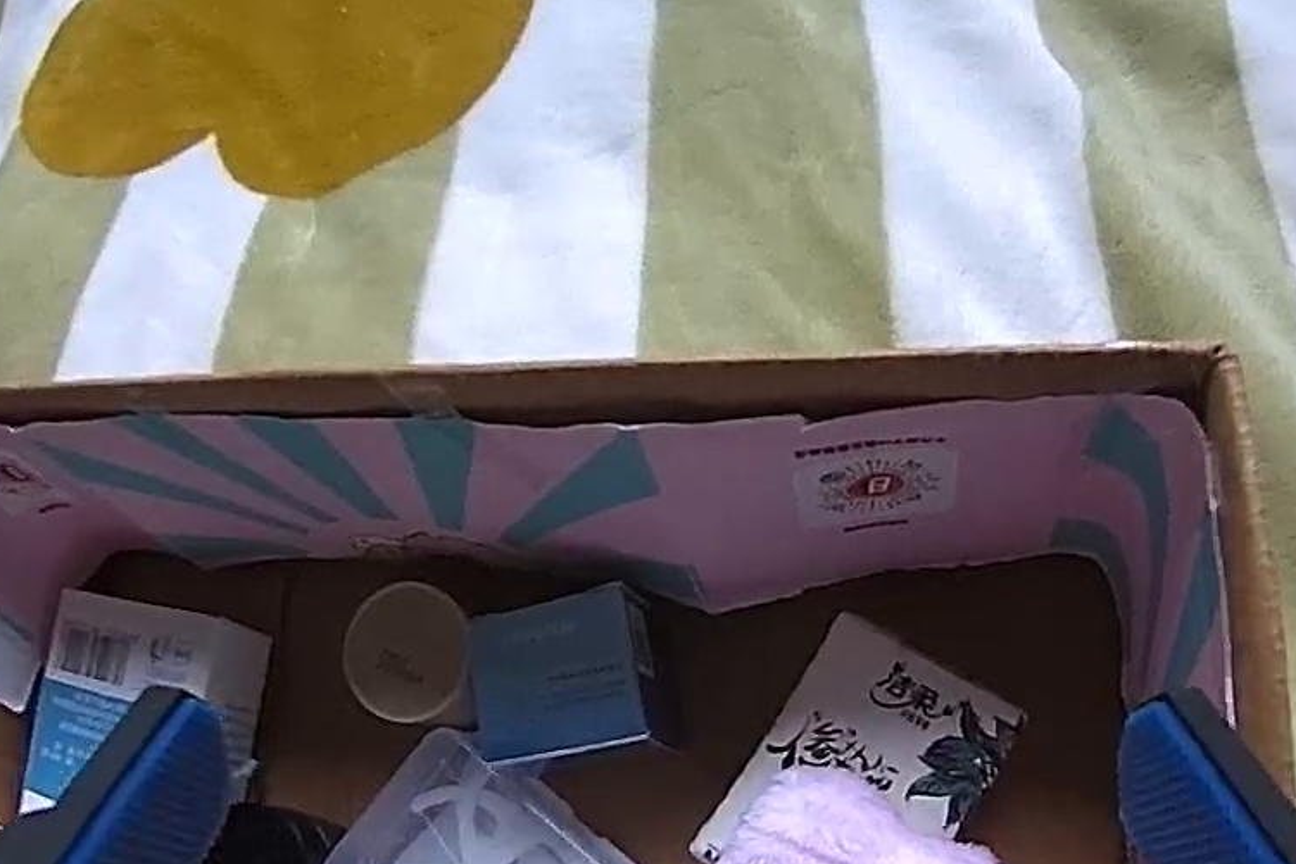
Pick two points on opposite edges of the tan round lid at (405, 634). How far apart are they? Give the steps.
Real size ≈ 3.1 cm
Edge pixels: (397, 722), (410, 581)
Apparent size = √((410 - 397)² + (722 - 581)²) = 142 px
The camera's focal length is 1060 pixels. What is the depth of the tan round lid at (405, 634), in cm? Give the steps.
Distance from the camera = focal length × real size / apparent size = 1060 × 3.1 / 142 = 23.1 cm
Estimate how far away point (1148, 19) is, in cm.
28.5
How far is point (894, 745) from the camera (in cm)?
19.1
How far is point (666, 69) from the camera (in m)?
0.297
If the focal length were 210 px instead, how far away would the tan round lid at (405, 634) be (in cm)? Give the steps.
Distance from the camera = focal length × real size / apparent size = 210 × 3.1 / 142 = 4.6 cm
